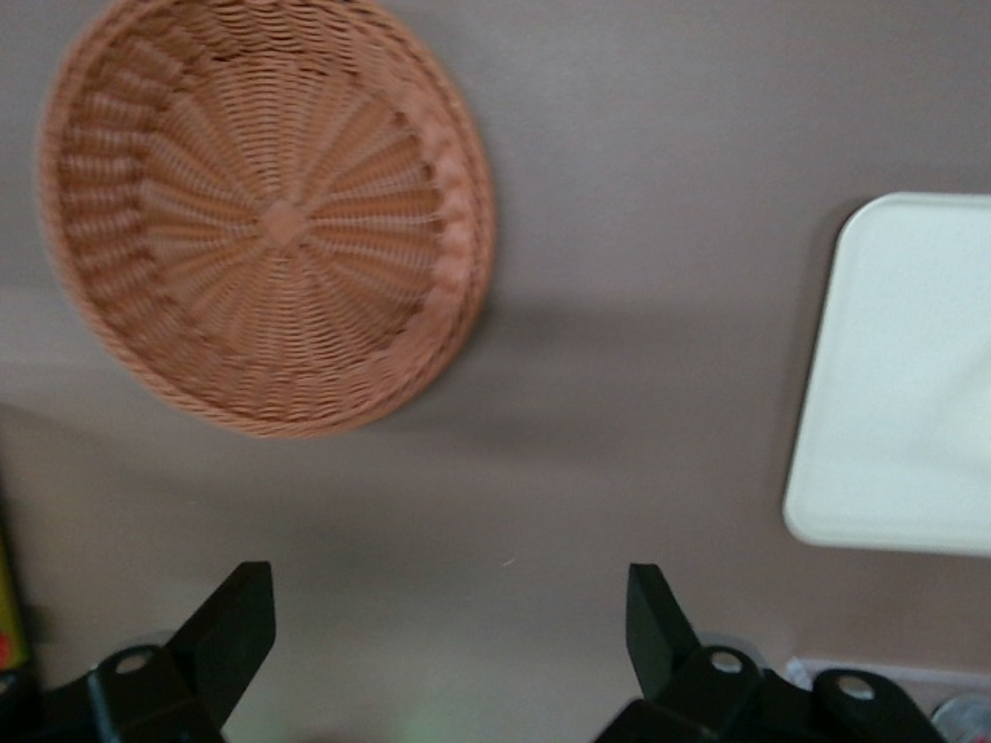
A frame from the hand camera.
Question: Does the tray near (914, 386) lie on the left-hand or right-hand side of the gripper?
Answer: right

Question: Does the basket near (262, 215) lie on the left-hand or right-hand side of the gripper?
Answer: left

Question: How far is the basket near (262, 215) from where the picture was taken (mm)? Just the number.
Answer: 423

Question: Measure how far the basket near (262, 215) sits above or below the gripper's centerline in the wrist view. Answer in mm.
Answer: up 123

